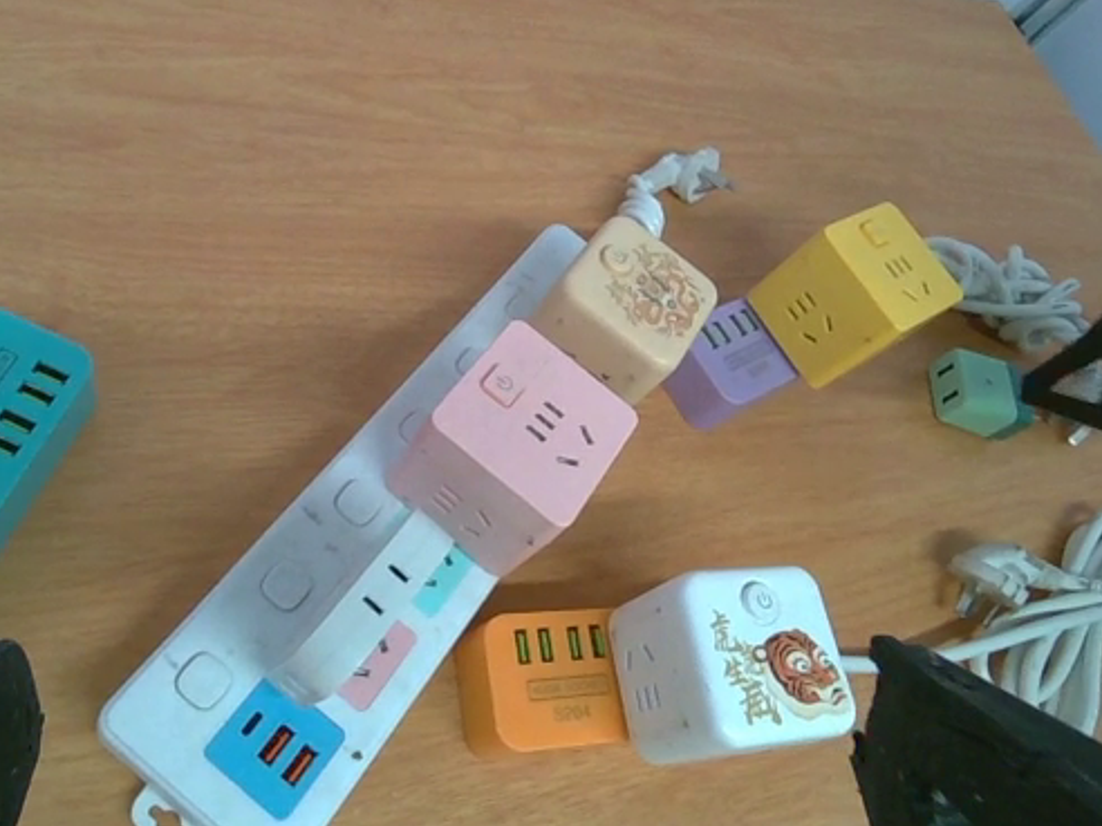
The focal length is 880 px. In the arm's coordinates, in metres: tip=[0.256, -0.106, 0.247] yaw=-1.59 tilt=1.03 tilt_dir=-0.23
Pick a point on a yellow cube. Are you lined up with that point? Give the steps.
Yellow cube: pixel (863, 280)
Where the gripper would land if lowered straight down: (214, 823)
Error right in the picture ≈ 0.244 m
Error up in the picture ≈ 0.221 m
Picture right, in the arm's axes = (cos(yaw), sin(yaw)) = (cos(-1.59), sin(-1.59)) = (-0.019, -1.000)
Picture up, in the arm's axes = (-sin(yaw), cos(yaw)) = (1.000, -0.019)
Move = error right × picture right + error up × picture up = 0.244 × (-0.019, -1.000) + 0.221 × (1.000, -0.019) = (0.216, -0.248) m
Target = tip + move = (0.256, -0.106) + (0.216, -0.248) = (0.472, -0.354) m
Distance to move = √(0.216² + (-0.248)²) = 0.329 m
Lined up (within 0.02 m)? 0.329 ≥ 0.02, so no
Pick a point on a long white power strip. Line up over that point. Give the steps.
Long white power strip: pixel (256, 768)
Where the gripper would land if lowered straight down: (214, 823)
Error right in the picture ≈ 0.011 m
Error up in the picture ≈ 0.016 m
Picture right, in the arm's axes = (cos(yaw), sin(yaw)) = (cos(-1.59), sin(-1.59)) = (-0.019, -1.000)
Picture up, in the arm's axes = (-sin(yaw), cos(yaw)) = (1.000, -0.019)
Move = error right × picture right + error up × picture up = 0.011 × (-0.019, -1.000) + 0.016 × (1.000, -0.019) = (0.016, -0.011) m
Target = tip + move = (0.256, -0.106) + (0.016, -0.011) = (0.272, -0.117) m
Distance to move = √(0.016² + (-0.011)²) = 0.019 m
Lined up before moving (within 0.02 m)? 0.019 < 0.02, so yes
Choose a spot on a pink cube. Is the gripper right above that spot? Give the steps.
Pink cube: pixel (516, 448)
Where the gripper would land if lowered straight down: (214, 823)
Error right in the picture ≈ 0.076 m
Error up in the picture ≈ 0.111 m
Picture right, in the arm's axes = (cos(yaw), sin(yaw)) = (cos(-1.59), sin(-1.59)) = (-0.019, -1.000)
Picture up, in the arm's axes = (-sin(yaw), cos(yaw)) = (1.000, -0.019)
Move = error right × picture right + error up × picture up = 0.076 × (-0.019, -1.000) + 0.111 × (1.000, -0.019) = (0.110, -0.078) m
Target = tip + move = (0.256, -0.106) + (0.110, -0.078) = (0.366, -0.184) m
Distance to move = √(0.110² + (-0.078)²) = 0.135 m
Lined up (within 0.02 m)? 0.135 ≥ 0.02, so no
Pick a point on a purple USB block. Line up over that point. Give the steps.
Purple USB block: pixel (735, 365)
Where the gripper would land if lowered straight down: (214, 823)
Error right in the picture ≈ 0.217 m
Error up in the picture ≈ 0.206 m
Picture right, in the arm's axes = (cos(yaw), sin(yaw)) = (cos(-1.59), sin(-1.59)) = (-0.019, -1.000)
Picture up, in the arm's axes = (-sin(yaw), cos(yaw)) = (1.000, -0.019)
Move = error right × picture right + error up × picture up = 0.217 × (-0.019, -1.000) + 0.206 × (1.000, -0.019) = (0.202, -0.221) m
Target = tip + move = (0.256, -0.106) + (0.202, -0.221) = (0.458, -0.327) m
Distance to move = √(0.202² + (-0.221)²) = 0.299 m
Lined up before moving (within 0.02 m)? 0.299 ≥ 0.02, so no
